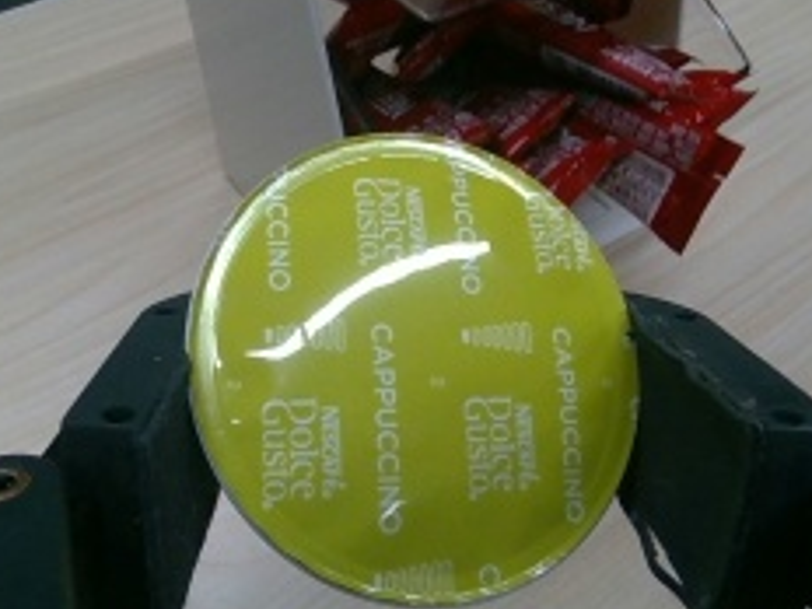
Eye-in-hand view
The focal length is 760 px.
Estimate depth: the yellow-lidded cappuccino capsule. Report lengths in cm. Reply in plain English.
8.3 cm, roughly.

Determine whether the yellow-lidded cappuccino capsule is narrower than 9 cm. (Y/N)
Y

